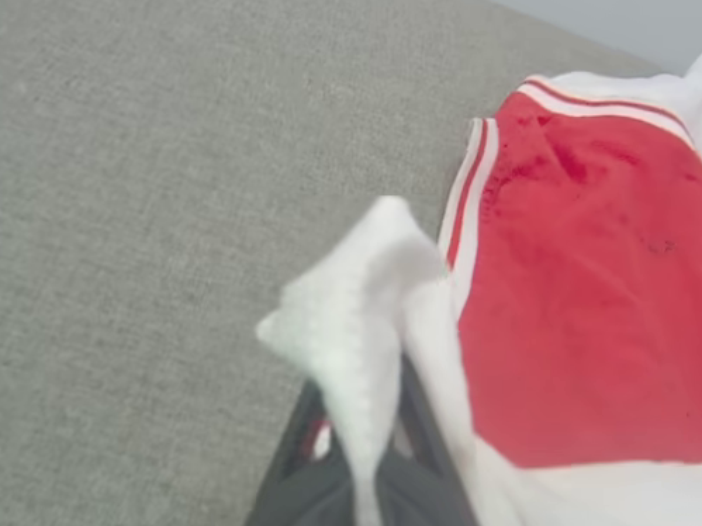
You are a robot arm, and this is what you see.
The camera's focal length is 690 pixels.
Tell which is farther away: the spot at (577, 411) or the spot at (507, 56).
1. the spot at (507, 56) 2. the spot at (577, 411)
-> 1. the spot at (507, 56)
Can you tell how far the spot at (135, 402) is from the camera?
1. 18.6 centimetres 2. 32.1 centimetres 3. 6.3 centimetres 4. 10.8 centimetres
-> 1. 18.6 centimetres
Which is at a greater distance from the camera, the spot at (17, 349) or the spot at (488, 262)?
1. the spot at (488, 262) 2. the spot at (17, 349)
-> 1. the spot at (488, 262)
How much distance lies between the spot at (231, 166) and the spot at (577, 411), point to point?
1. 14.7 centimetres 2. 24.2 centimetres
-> 1. 14.7 centimetres
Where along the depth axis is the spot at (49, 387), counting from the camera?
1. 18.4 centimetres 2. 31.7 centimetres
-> 1. 18.4 centimetres
